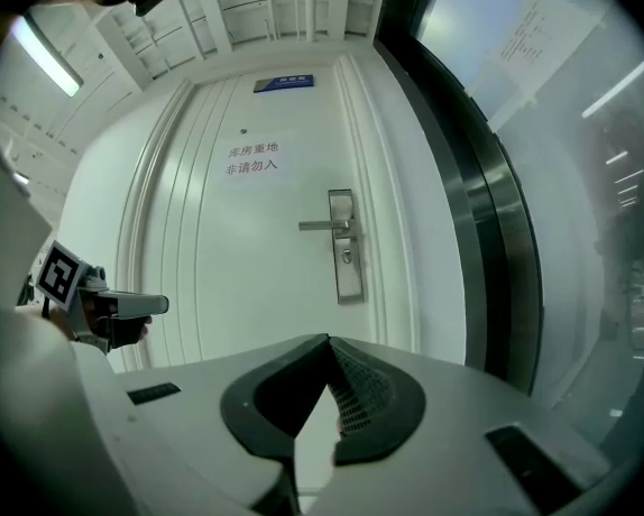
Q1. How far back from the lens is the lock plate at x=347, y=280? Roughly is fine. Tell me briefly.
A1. Looks like 46 centimetres.

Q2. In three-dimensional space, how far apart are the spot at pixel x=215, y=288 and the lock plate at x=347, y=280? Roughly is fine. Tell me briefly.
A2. Best guess: 38 centimetres.

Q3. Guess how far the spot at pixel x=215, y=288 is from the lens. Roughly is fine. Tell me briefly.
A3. Maybe 46 centimetres.

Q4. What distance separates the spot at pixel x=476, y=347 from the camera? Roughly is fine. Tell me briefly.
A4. Depth: 36 centimetres.

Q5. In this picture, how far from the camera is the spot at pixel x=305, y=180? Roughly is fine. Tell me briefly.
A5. It's roughly 51 centimetres from the lens.

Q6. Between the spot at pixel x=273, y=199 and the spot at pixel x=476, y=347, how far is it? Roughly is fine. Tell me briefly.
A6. Around 77 centimetres, point to point.

